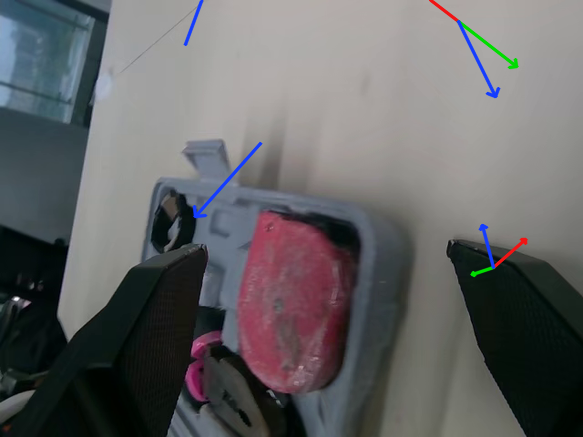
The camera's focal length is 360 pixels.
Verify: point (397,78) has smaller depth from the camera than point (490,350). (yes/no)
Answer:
no
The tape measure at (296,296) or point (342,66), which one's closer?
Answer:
tape measure at (296,296)
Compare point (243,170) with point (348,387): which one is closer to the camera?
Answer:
point (348,387)
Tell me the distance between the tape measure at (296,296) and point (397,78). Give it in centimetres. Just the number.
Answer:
8.5
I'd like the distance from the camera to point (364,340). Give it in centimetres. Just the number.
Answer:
10.5
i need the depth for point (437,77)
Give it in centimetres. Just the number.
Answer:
11.6
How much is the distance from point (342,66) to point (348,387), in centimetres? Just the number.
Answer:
12.4
